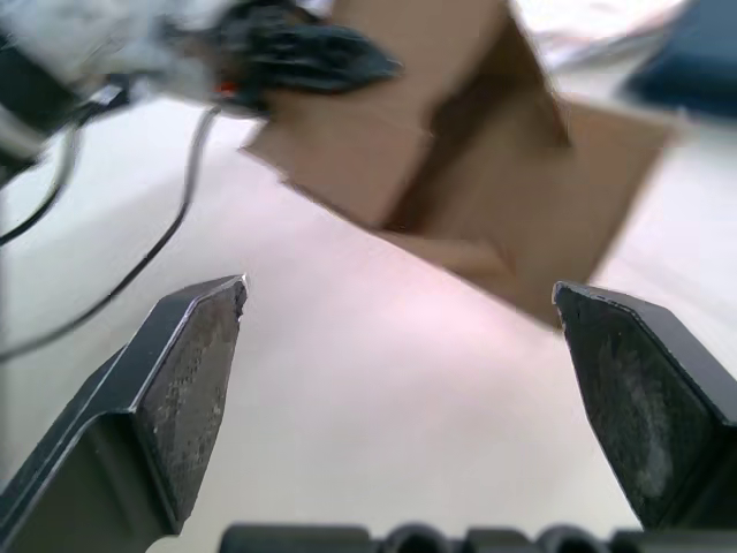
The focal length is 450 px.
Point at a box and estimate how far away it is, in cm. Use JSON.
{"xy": [504, 183], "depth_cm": 19.1}
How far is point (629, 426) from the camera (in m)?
0.07
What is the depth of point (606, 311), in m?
0.08
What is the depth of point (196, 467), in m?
0.07
